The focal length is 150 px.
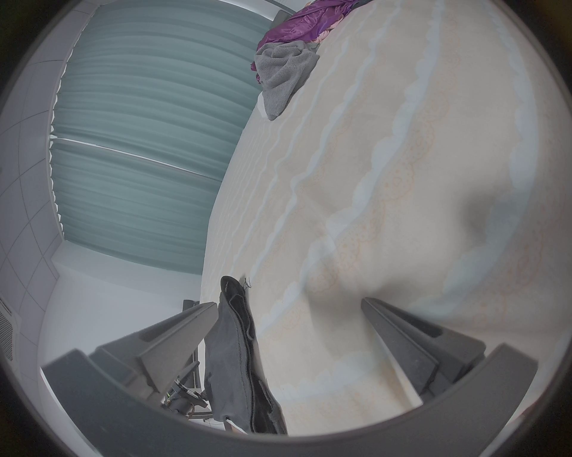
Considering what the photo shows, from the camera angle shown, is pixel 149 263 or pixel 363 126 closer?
pixel 363 126

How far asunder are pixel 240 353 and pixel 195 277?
2.551 m

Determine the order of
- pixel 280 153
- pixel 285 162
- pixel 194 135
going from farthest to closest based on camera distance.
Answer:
pixel 194 135 → pixel 280 153 → pixel 285 162

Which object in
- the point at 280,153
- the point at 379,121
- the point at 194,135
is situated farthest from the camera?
the point at 194,135

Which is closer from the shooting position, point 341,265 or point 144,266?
point 341,265

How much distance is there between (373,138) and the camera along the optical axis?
0.092 m

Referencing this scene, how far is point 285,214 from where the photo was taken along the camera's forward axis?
0.562ft

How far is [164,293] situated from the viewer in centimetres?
174.7

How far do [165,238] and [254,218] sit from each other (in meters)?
2.117

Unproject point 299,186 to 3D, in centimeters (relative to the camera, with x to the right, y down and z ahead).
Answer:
(1.5, -4.4, 16.0)

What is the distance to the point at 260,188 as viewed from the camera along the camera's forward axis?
0.880ft

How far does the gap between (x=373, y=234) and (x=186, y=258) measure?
249.1 centimetres

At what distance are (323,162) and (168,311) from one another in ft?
9.419

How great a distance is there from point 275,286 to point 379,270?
4.26 inches

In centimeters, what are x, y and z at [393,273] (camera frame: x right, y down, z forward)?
(5.4, 2.3, 6.6)

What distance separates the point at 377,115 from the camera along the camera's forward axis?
0.090 meters

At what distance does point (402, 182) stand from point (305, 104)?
8.39 inches

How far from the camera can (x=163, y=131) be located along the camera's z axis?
1.047m

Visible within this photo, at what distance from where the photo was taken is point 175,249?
1861 mm

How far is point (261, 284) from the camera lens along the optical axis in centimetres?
18.2

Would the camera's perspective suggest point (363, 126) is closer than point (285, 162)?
Yes

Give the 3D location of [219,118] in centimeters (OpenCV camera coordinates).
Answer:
(-61.2, -101.7, 117.5)

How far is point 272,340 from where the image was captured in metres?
0.134
